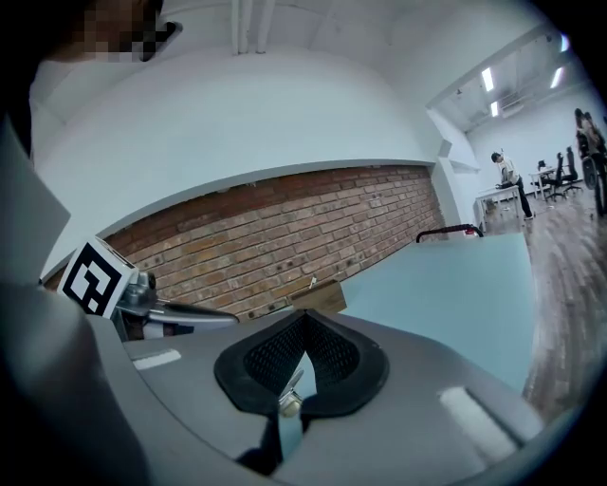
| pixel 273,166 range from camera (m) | 0.61 |
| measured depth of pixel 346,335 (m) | 0.07 |
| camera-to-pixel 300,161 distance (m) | 0.65 |
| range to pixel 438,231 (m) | 0.77 |
